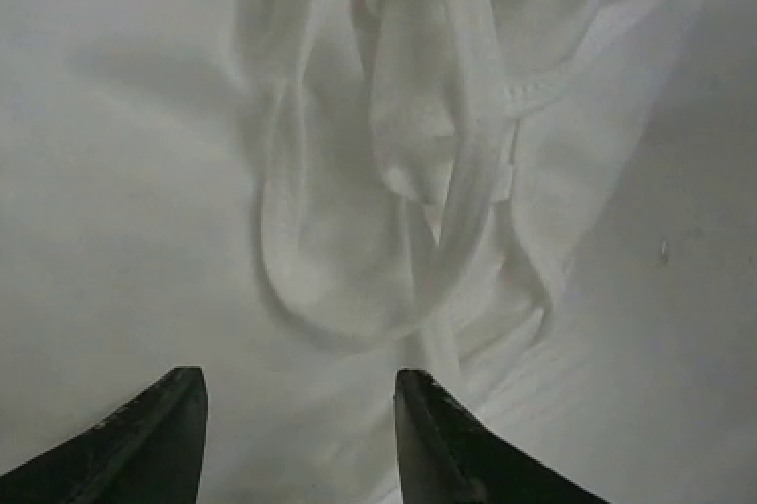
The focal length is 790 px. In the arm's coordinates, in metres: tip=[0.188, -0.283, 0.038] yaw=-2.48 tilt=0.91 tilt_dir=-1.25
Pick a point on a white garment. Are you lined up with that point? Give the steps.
White garment: pixel (280, 88)
Where the gripper would land, going straight down: (249, 370)
Offset right in the image ≈ 0.007 m
Offset up in the image ≈ 0.062 m
Image right, in the arm's axes = (cos(yaw), sin(yaw)) = (cos(-2.48), sin(-2.48)) = (-0.789, -0.614)
Image up, in the arm's axes = (-sin(yaw), cos(yaw)) = (0.614, -0.789)
Move = offset right * image right + offset up * image up = 0.007 * (-0.789, -0.614) + 0.062 * (0.614, -0.789) = (0.033, -0.053) m
Goal = tip + move = (0.188, -0.283) + (0.033, -0.053) = (0.221, -0.336) m
Length of the move = sqrt(0.033^2 + (-0.053)^2) = 0.062 m
Lined up (within 0.02 m)? 0.062 >= 0.02, so no
